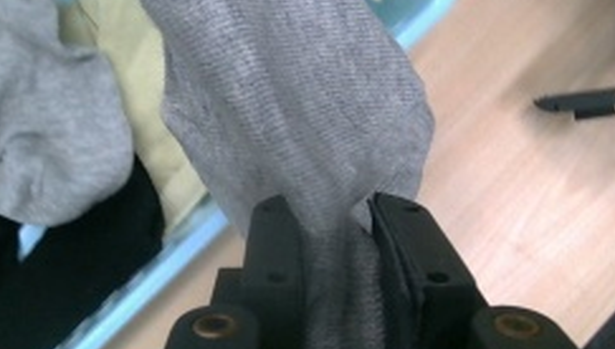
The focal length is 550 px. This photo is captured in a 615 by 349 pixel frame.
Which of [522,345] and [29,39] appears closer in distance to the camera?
[522,345]

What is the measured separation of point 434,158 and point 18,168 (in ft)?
0.644

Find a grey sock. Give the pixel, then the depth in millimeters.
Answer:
[292,92], 106 millimeters

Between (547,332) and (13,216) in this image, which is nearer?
(547,332)

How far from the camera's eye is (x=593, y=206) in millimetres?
309

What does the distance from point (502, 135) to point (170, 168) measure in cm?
17.3

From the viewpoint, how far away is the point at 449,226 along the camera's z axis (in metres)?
0.292

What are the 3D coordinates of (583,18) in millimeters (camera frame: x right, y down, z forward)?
(148, -83, 306)

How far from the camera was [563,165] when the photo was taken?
0.305 metres

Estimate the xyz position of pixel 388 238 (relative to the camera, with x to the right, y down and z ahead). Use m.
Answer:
(0.013, 0.011, 0.092)

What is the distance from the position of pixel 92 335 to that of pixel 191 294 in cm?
9.1

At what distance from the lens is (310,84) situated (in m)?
0.110

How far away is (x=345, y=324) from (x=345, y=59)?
5.5cm

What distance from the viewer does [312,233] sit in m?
0.105

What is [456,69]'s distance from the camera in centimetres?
29.1

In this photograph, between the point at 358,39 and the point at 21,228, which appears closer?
the point at 358,39

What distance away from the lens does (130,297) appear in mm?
177

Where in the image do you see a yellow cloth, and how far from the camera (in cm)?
(115, 16), 23.8 cm

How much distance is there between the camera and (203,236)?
182mm
